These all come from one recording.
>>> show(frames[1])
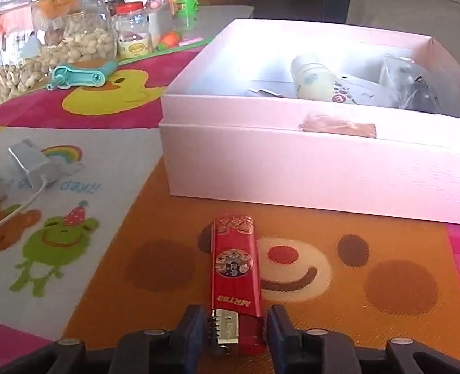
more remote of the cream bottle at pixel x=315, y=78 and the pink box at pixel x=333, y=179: cream bottle
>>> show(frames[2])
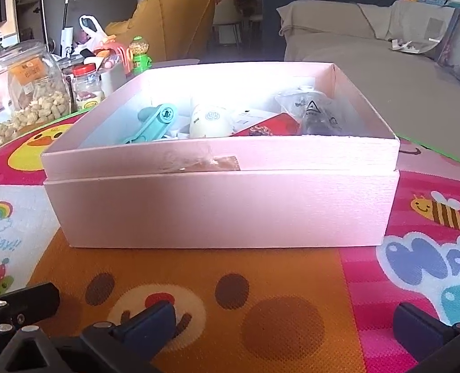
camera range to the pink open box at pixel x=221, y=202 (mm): 172
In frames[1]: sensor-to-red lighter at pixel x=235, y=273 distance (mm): 177
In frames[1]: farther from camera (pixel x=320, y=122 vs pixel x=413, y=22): pixel x=413, y=22
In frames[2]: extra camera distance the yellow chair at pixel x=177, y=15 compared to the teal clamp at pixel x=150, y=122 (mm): 1556
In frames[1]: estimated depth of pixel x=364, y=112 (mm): 188
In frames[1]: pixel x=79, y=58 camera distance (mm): 616
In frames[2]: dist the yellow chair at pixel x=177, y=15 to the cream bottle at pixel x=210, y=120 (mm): 1908
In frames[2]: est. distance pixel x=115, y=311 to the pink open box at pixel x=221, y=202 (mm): 81
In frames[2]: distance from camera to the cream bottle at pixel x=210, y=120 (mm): 241
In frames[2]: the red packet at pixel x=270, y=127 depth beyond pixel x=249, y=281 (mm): 67
